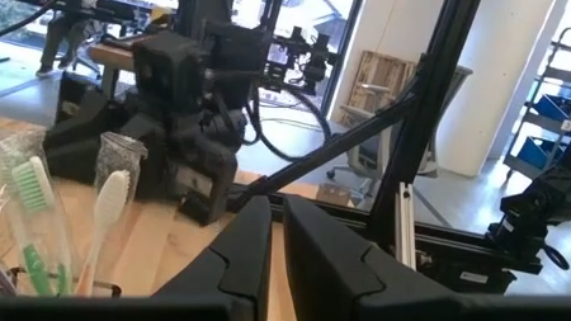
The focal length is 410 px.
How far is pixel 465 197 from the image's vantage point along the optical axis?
3813mm

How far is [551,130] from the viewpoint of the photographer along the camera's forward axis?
160.27 inches

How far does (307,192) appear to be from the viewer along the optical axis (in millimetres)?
750

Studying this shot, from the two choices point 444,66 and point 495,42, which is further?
point 495,42

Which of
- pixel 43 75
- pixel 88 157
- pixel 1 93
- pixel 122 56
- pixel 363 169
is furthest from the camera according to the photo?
pixel 43 75

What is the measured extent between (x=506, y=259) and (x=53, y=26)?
3.947 metres

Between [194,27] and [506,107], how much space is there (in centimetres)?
419.0

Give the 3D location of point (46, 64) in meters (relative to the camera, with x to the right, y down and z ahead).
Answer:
(-2.242, -0.902, 3.588)

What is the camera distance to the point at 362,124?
61.7 centimetres

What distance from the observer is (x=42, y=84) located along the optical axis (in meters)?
3.620

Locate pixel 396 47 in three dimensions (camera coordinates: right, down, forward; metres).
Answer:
(1.073, -1.108, 4.092)

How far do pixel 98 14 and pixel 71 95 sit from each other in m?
3.558

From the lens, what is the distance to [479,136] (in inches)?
162.46

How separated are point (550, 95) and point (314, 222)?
15.364ft

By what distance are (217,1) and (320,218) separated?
42.6cm

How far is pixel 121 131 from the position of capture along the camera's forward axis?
0.298 metres

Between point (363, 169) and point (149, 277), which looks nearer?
point (149, 277)

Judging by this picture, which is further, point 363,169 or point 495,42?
point 495,42

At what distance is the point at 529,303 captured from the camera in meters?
0.038

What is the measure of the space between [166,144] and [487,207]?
12.684ft

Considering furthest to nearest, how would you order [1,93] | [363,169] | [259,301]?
[1,93]
[363,169]
[259,301]

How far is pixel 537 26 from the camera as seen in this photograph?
12.539 ft

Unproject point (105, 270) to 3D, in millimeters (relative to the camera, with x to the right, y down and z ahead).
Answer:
(-193, 119, 428)
